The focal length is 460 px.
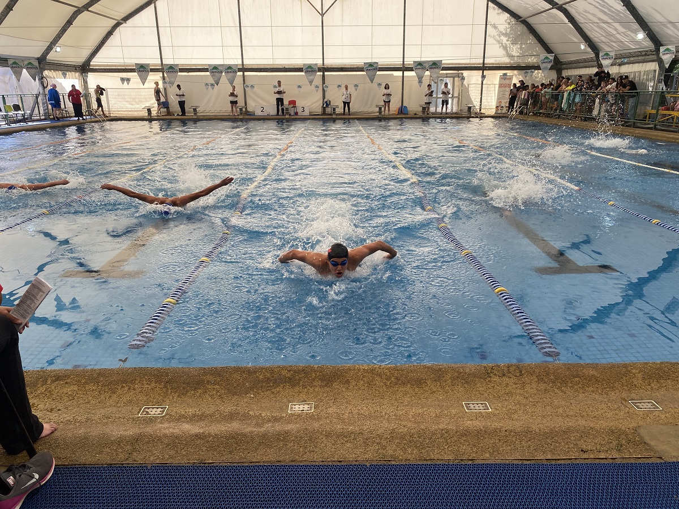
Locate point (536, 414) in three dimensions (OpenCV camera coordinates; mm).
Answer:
(959, 779, 2229)

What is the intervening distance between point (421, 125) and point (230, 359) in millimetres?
18298

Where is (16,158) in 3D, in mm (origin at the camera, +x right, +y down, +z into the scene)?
(-8115, -2421, 11469)

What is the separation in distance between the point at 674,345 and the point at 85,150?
13.9m

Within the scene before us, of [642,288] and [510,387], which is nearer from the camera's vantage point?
[510,387]

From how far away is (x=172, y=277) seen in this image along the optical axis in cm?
453

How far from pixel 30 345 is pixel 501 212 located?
5.72 meters

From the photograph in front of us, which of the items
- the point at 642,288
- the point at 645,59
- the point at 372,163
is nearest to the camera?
the point at 642,288

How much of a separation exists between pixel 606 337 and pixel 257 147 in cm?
1152

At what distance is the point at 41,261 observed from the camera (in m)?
4.97

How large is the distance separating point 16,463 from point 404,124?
20.5 m

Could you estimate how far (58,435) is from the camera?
2109 millimetres

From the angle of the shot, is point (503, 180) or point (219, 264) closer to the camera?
point (219, 264)

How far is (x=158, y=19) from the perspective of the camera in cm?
2388

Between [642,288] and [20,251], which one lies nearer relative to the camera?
[642,288]

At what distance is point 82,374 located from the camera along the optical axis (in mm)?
2670

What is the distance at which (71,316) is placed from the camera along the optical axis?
384 centimetres

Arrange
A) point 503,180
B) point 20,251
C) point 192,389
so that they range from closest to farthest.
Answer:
point 192,389, point 20,251, point 503,180

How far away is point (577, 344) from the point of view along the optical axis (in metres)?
3.33

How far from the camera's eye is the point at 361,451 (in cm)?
199

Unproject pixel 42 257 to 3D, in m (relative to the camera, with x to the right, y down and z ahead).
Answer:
(-3.30, 0.03, 5.07)

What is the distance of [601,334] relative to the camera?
11.3 feet

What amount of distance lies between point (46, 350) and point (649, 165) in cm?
1111
